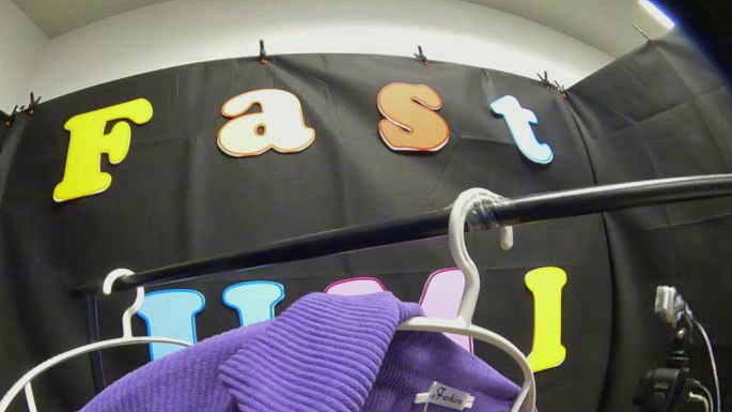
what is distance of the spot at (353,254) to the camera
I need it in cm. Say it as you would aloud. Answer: Seventy-two centimetres
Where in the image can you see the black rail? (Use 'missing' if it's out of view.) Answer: (437,222)
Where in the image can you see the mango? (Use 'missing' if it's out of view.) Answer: missing
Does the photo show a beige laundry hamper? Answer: No
